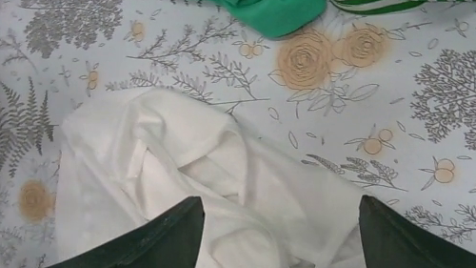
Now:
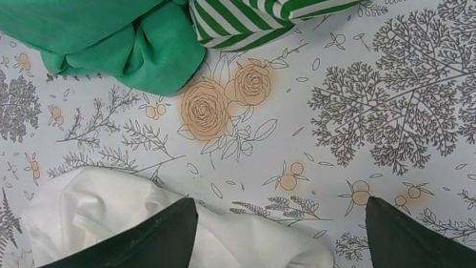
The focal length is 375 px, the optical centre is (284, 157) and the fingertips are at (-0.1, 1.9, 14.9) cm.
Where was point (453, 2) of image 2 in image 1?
out of view
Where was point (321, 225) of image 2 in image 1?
[394, 194]
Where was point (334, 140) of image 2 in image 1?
[431, 116]
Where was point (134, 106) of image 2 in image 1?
[228, 40]
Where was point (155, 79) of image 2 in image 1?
[271, 16]
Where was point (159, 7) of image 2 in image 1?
out of view
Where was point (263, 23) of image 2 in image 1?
out of view
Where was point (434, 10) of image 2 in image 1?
out of view
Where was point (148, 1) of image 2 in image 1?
out of view
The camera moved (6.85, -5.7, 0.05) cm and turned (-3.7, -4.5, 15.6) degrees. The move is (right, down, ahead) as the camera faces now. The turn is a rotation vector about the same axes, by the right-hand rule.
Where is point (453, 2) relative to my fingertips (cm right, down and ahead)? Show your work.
Same point in image 1: out of view, so can't triangulate
Depth by eye ≈ 19.0 cm
Right of the camera = (x − centre x) × depth / focal length = (453 − 284) × 19.0 / 375 = 8.6 cm
Down from the camera = (y − centre y) × depth / focal length = (2 − 157) × 19.0 / 375 = -7.9 cm
From the fingertips = (right, down, depth) − fingertips = (8.6, -7.9, 19.0) − (-0.1, 1.9, 14.9) = (8.7, -9.8, 4.1) cm
Between the fingers? no
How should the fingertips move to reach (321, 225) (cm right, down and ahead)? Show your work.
Same point in image 1: (394, 194)
Lens distortion: small
Corrected for the turn = (394, 194) rotated by (3.7, 4.5, -15.6) degrees = (429, 135)
Shift in x = 429 − 321 = 108 px
Pixels from centre = 429 − 284 = 145 px
Depth = (focal length × move right − pixels from centre × move ahead) / shift = (375 × 6.85 − 145 × 0.05) / 108 = (2568.75 − 7.25) / 108 = 2561.5 / 108 = 23.7 cm
Right of the camera = (x − centre x) × depth / focal length = (321 − 284) × 23.7 / 375 = 2.3 cm
Down from the camera = (y − centre y) × depth / focal length = (225 − 157) × 23.7 / 375 = 4.3 cm
From the fingertips = (right, down, depth) − fingertips = (2.3, 4.3, 23.7) − (-0.1, 1.9, 14.9) = (2.4, 2.4, 8.8) cm
Between the fingers? no
